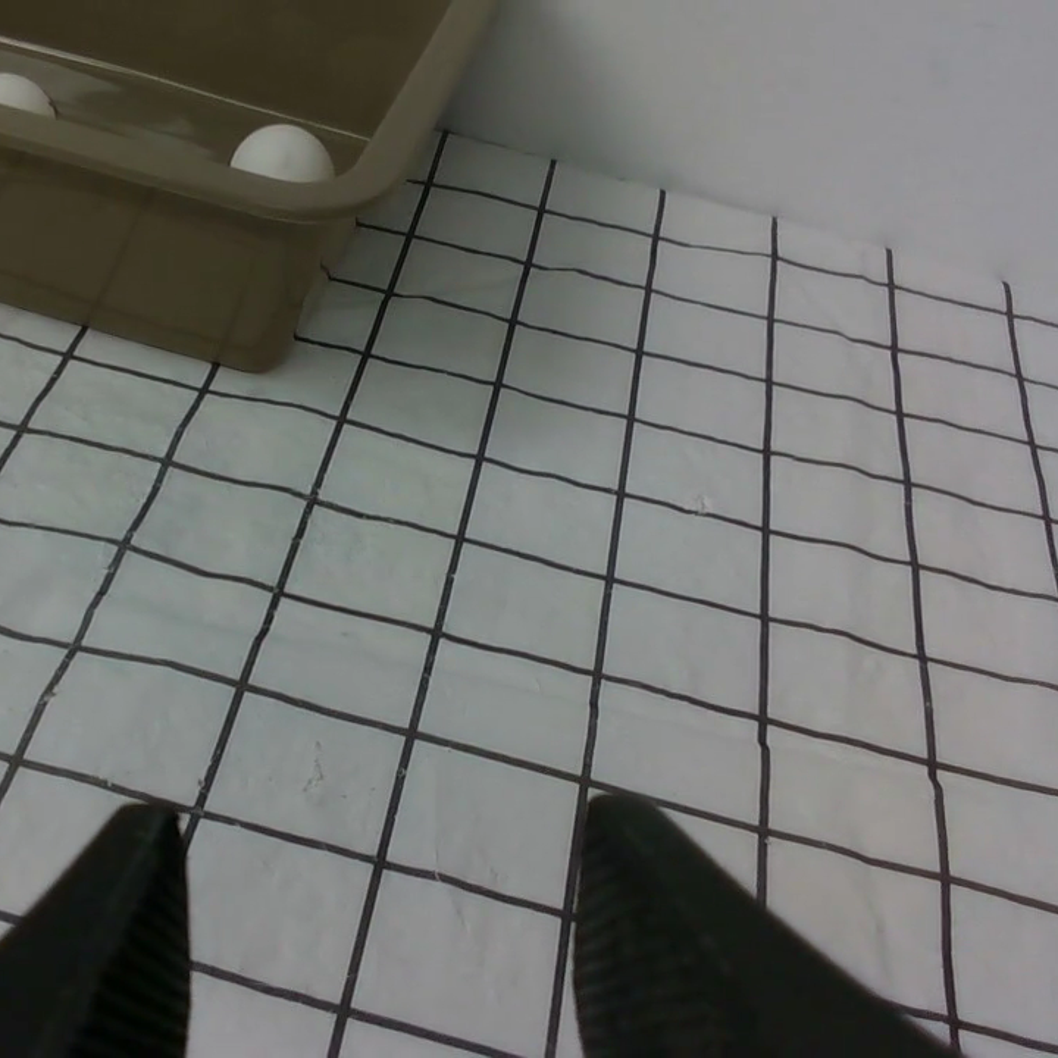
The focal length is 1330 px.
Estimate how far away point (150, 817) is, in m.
0.111
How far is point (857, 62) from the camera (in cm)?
51.5
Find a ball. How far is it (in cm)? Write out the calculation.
Position in the image: (278, 152)
Endpoints: (242, 142), (332, 163)
Apparent size = sqrt((332 - 242)**2 + (163 - 142)**2) = 92 px
Physical size ~ 3.4 cm
Distance = focal length * physical size / apparent size = 1330 * 3.4 / 92 = 49.2 cm
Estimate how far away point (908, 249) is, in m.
0.560
